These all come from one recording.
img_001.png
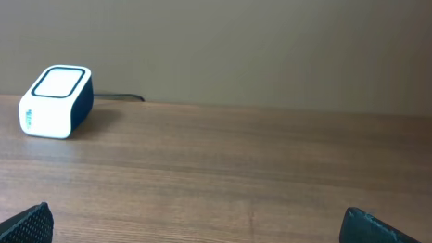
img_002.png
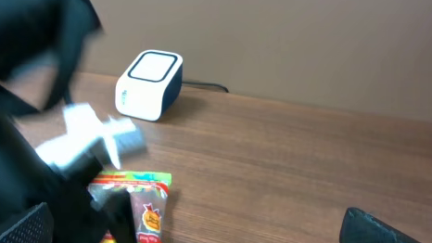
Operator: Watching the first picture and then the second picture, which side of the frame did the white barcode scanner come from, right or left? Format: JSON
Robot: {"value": "left"}
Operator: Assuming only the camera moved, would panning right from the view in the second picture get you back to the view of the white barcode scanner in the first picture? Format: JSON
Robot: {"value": "yes"}
